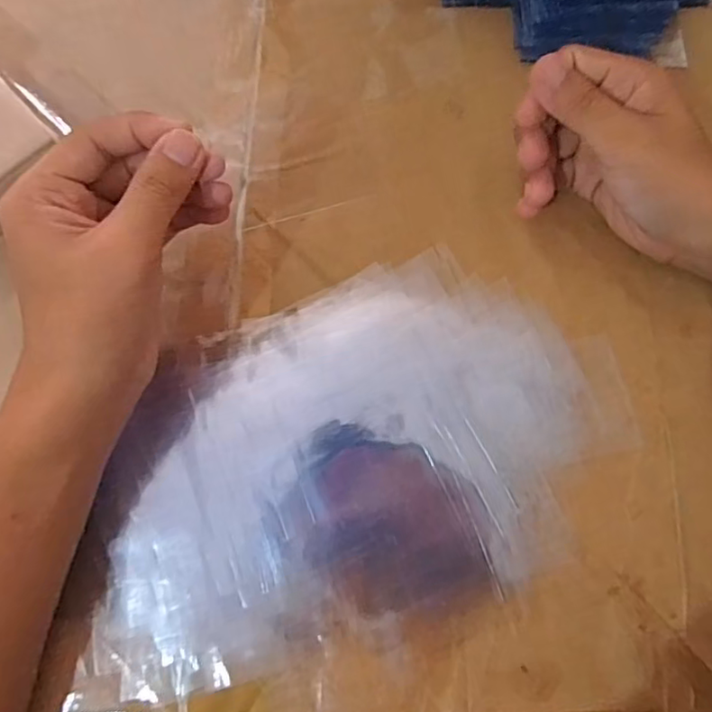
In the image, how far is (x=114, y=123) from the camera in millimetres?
243

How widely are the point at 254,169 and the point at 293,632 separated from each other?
0.803 feet

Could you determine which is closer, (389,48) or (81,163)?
(81,163)

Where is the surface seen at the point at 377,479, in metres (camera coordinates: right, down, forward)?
(0.012, 0.060, 0.296)

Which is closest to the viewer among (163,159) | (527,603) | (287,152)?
(163,159)

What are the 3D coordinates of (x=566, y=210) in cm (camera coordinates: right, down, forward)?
(12.3, -8.5, 31.7)

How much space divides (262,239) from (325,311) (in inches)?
2.27

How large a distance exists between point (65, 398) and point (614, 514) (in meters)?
0.260

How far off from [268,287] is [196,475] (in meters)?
0.103

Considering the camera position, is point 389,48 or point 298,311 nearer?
point 298,311

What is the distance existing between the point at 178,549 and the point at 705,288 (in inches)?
11.91

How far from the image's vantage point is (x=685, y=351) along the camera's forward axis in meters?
0.298

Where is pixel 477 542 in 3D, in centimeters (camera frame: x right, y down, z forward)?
(6.2, 9.1, 29.6)

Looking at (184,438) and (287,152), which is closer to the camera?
(184,438)

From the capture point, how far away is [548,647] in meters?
0.291

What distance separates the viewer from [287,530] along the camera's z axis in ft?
0.960

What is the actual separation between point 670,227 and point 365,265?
0.518ft

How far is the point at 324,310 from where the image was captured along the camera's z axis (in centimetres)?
31.2

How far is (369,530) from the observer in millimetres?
295

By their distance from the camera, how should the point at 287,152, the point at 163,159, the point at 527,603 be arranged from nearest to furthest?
the point at 163,159 → the point at 527,603 → the point at 287,152

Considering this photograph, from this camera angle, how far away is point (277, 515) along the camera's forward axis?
29.3 cm

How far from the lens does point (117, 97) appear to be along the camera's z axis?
0.349 meters

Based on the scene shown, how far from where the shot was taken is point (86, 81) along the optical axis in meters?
0.355
